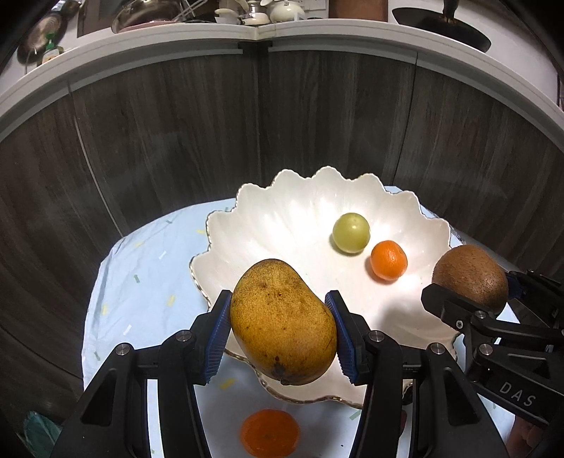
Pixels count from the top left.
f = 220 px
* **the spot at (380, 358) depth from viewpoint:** 0.061 meters
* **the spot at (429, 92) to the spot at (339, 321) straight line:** 0.431 meters
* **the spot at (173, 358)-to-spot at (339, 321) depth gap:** 0.028 meters
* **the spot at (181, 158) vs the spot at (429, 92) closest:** The spot at (429, 92)
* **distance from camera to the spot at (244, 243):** 0.245 meters
